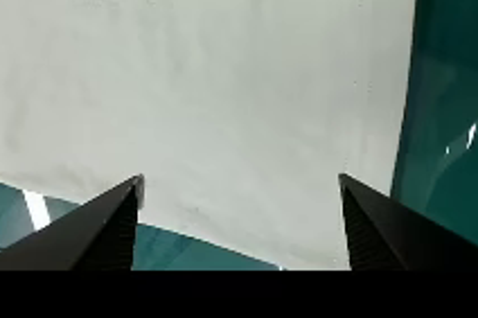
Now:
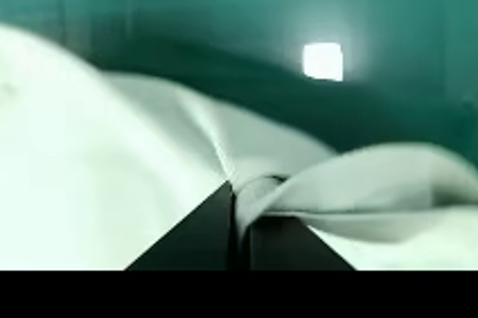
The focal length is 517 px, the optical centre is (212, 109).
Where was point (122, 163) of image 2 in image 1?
out of view
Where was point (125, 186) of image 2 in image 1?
out of view
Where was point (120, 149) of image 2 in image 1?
out of view
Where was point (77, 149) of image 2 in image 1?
out of view
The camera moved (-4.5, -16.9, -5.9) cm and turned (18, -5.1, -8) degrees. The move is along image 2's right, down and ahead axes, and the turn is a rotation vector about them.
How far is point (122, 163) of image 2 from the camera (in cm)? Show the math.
In image 1: out of view, so can't triangulate
Depth ~ 23.8 cm
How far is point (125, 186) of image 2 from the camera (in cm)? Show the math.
In image 1: out of view, so can't triangulate
Depth ~ 24.0 cm
